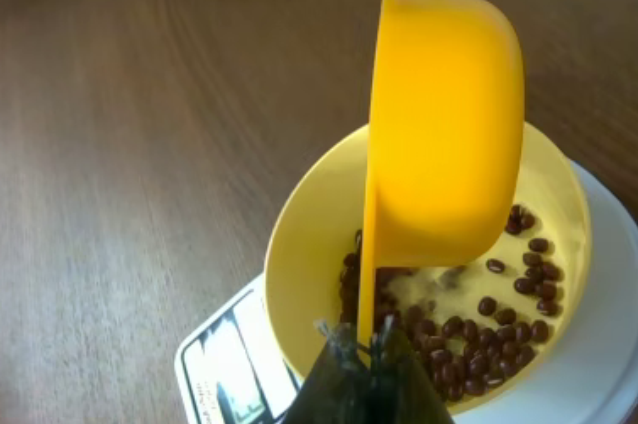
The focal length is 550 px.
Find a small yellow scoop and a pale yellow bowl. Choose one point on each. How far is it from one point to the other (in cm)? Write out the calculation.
Small yellow scoop: pixel (445, 103), depth ≈ 10.2 cm
Pale yellow bowl: pixel (319, 222), depth ≈ 23.4 cm
Difference in the image plane ≈ 5.4 cm
Depth difference = 23.4 - 10.2 = 13.2 cm
Total distance = sqrt(difference in the image plane^2 + depth difference^2) = sqrt(5.4^2 + 13.2^2) = 14.3 cm
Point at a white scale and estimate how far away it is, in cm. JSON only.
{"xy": [562, 413], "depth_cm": 18.7}
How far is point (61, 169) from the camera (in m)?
0.468
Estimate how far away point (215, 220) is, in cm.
36.1
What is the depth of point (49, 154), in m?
0.491
